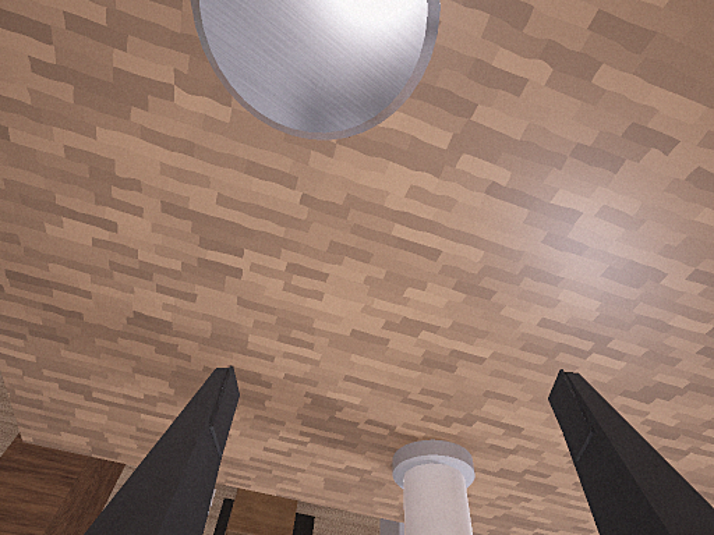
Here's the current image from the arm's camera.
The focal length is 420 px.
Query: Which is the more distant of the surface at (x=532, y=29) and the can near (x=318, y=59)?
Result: surface at (x=532, y=29)
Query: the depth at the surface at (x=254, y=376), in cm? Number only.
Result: 40.2
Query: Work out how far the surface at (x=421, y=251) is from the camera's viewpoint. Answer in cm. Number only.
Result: 30.1
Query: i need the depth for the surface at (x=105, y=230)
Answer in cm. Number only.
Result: 30.7
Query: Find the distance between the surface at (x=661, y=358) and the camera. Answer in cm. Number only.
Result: 35.3
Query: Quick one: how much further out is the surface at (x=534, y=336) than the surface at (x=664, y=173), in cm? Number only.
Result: 9.1
